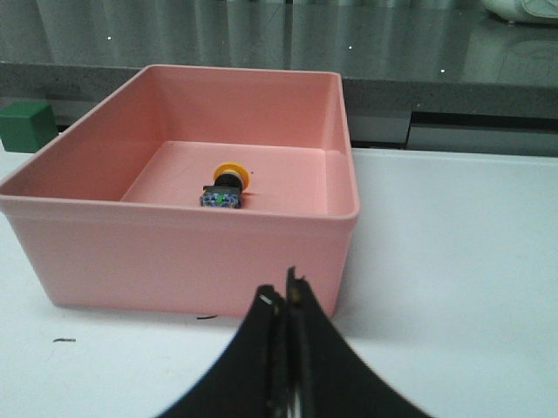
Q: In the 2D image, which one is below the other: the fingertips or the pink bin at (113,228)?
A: The fingertips
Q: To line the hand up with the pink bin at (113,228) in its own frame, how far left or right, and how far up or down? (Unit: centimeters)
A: Left: 11.1 centimeters and down: 4.7 centimeters
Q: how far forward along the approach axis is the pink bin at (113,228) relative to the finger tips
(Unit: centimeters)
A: Roughly 15.9 centimeters
